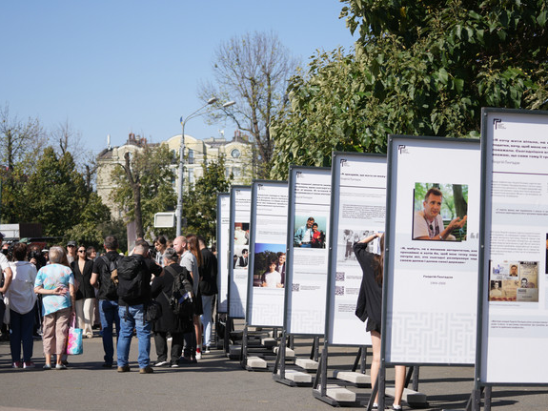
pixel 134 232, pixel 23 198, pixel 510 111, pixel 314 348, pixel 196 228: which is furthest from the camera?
pixel 23 198

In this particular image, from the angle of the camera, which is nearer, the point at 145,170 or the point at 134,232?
the point at 134,232

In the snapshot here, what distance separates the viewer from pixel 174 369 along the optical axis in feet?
43.6

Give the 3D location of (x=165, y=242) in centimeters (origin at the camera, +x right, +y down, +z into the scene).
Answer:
(-211, 72, 1699)

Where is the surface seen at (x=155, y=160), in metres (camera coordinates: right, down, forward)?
(-10.75, -4.08, 79.46)

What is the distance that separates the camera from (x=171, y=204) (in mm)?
68545

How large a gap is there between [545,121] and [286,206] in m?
6.85

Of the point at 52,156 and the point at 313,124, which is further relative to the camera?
the point at 52,156

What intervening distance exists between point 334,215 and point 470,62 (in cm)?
493

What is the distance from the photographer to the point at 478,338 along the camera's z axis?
22.3ft

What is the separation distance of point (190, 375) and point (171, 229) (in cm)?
5324

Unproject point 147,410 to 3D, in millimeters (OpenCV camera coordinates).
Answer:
(-1302, 2105, 8971)

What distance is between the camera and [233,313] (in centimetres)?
1556

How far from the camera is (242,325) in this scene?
22977 millimetres

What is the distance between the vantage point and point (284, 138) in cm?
1583

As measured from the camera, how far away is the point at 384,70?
41.2 feet

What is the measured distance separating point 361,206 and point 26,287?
5.49 m

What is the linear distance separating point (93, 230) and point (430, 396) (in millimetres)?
68444

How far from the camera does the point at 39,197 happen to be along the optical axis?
74.0m

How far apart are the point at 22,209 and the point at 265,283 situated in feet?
209

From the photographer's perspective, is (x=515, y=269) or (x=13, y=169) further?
(x=13, y=169)

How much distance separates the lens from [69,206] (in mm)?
75071

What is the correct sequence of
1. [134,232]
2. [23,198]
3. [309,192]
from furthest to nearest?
[23,198] → [134,232] → [309,192]
